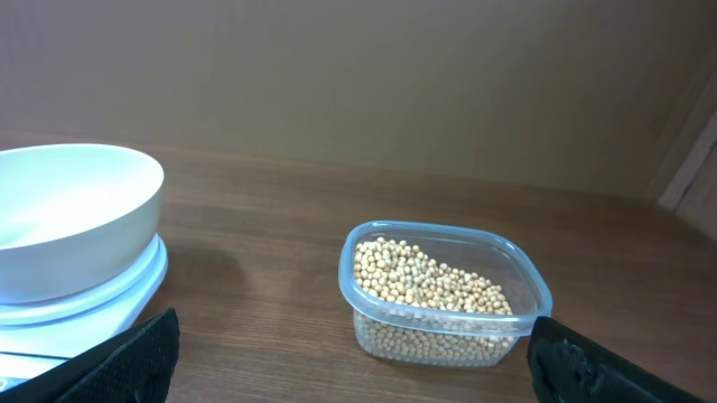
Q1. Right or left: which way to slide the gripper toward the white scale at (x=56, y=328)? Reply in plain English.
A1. In this image, the white scale at (x=56, y=328) sits on the gripper's left.

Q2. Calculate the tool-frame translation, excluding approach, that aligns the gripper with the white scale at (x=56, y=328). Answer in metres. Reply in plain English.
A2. The sideways and vertical offset from the gripper's axis to the white scale at (x=56, y=328) is 0.214 metres to the left and 0.119 metres down.

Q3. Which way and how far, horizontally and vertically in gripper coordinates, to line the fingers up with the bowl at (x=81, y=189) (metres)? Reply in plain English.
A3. The alignment correction needed for the bowl at (x=81, y=189) in the end effector's frame is 0.263 metres to the left and 0.062 metres down.

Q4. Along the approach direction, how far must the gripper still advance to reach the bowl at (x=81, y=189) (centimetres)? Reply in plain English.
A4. In the pointing direction, the distance still to close between the jaws and the bowl at (x=81, y=189) is 24.3 centimetres.

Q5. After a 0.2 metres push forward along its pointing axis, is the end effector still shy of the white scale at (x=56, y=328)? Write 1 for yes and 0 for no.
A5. 0

